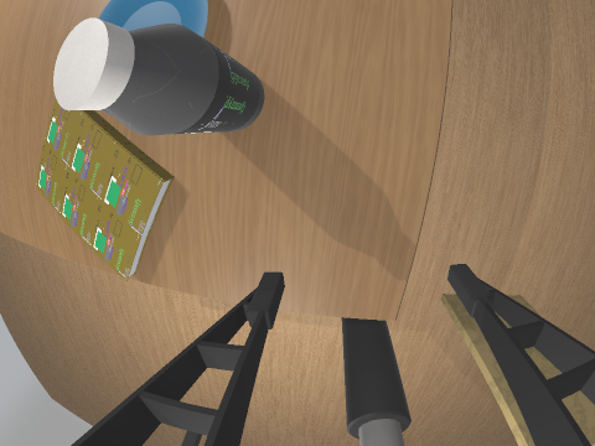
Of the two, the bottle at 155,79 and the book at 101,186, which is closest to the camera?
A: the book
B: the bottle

B

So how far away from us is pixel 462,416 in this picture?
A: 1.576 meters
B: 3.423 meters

A

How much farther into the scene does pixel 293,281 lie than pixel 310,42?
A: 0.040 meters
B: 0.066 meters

B

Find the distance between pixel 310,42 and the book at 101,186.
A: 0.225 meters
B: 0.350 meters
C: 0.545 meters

A

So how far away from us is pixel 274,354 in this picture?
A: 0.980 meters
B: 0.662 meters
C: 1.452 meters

C

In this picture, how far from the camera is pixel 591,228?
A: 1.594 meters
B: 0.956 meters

B

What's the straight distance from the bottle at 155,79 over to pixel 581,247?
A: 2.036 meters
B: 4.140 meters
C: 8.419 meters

A

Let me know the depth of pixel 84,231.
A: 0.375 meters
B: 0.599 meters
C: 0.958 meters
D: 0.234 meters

D

